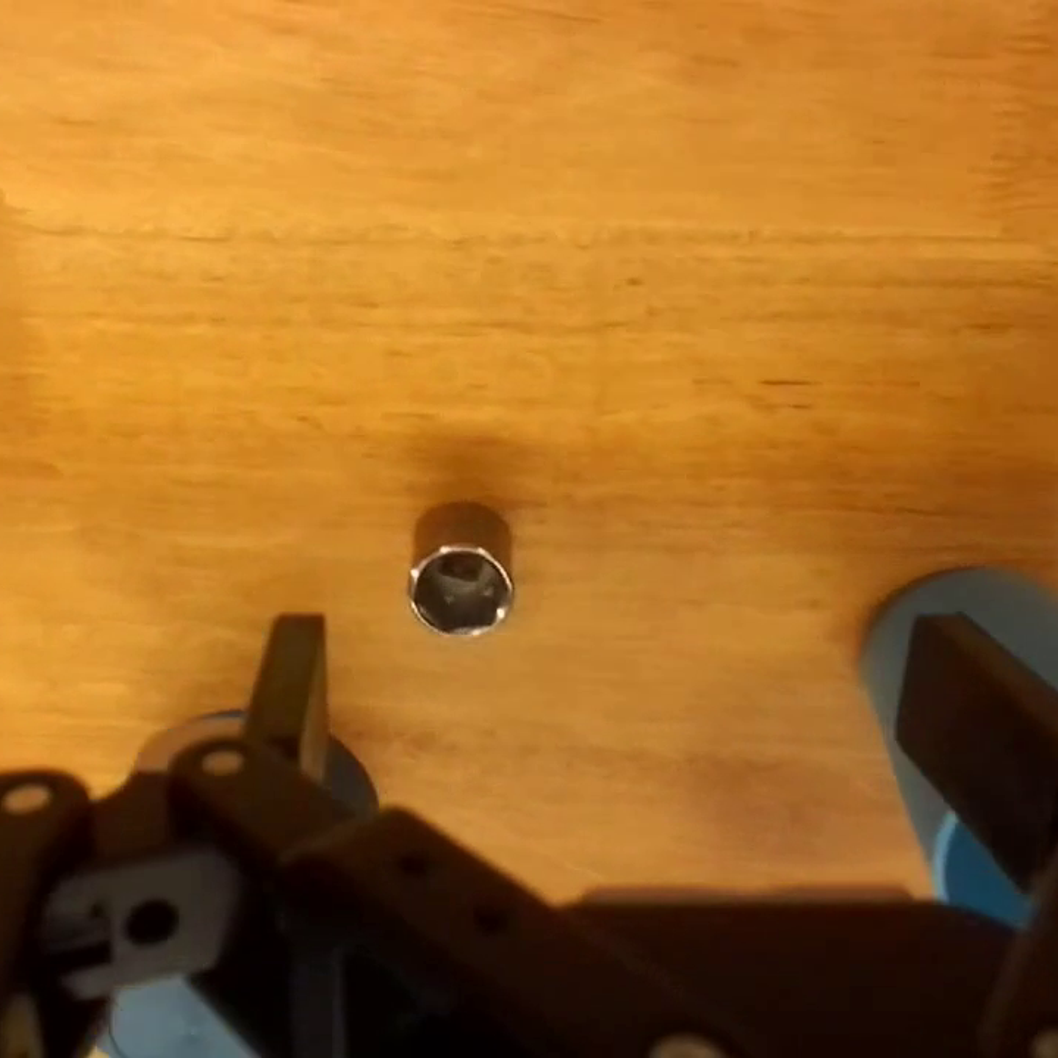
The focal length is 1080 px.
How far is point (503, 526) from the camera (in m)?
0.290
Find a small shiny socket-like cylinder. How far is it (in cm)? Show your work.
Location: (460, 569)
Edges: (462, 503), (462, 635)
Size in pixels = 635 − 503 = 132 px
Real size ≈ 3.6 cm
Depth = focal length × real size / size in pixels = 1080 × 3.6 / 132 = 29.5 cm
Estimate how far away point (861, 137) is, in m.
0.251
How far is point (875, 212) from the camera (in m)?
0.258
